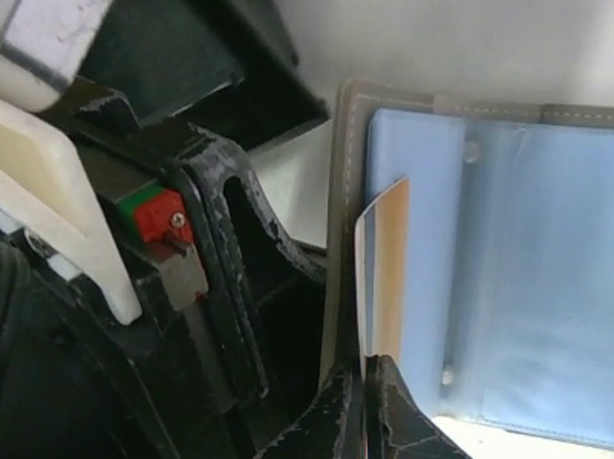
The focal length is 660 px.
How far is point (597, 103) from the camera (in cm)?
19.4
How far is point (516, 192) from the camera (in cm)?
19.5
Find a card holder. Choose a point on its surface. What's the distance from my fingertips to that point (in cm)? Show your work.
Where the fingertips would meet: at (363, 367), depth ~ 15.0 cm
Card holder: at (578, 305), depth ~ 20.0 cm
Forward = object depth - fingertip depth = 20.0 - 15.0 = 5.0 cm
Right of the fingertips ~ 6.4 cm
Down from the fingertips ~ -1.3 cm
Distance = sqrt(forward**2 + right**2 + down**2) = sqrt(5.0**2 + 6.4**2 + (-1.3)**2) = 8.2 cm
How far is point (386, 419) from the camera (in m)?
0.10
